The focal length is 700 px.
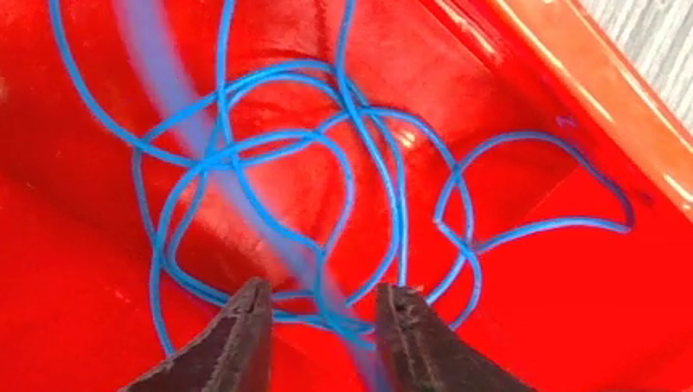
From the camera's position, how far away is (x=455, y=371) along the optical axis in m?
0.091

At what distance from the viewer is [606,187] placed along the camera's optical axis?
181mm

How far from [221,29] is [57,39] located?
37 millimetres

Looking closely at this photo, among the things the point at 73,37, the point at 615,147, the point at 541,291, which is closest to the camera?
the point at 615,147

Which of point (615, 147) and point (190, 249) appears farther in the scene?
point (190, 249)

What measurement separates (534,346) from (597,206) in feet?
0.134

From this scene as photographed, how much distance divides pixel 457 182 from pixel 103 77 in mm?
96

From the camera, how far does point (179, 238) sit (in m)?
0.182

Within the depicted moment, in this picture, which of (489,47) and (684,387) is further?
(489,47)

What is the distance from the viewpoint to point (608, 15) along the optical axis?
18.3 centimetres

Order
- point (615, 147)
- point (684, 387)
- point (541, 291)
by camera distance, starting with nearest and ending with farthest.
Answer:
point (615, 147), point (684, 387), point (541, 291)

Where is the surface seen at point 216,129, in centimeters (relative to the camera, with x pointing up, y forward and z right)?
(1.7, 17.3, -3.2)

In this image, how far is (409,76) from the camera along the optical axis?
0.585ft

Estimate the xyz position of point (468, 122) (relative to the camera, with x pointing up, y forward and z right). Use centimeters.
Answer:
(2.0, 18.6, 3.3)

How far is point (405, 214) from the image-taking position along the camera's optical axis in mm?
191

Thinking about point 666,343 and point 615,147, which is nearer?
point 615,147

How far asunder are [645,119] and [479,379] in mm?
48

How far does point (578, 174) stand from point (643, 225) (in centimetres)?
3.3

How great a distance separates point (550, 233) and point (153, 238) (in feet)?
0.350

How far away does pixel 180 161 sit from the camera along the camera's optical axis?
0.573ft

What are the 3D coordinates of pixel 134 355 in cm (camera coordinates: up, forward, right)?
(-3.6, 15.5, -4.8)

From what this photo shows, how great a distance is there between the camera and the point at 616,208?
0.175 m

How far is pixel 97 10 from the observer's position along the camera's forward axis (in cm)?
15.7
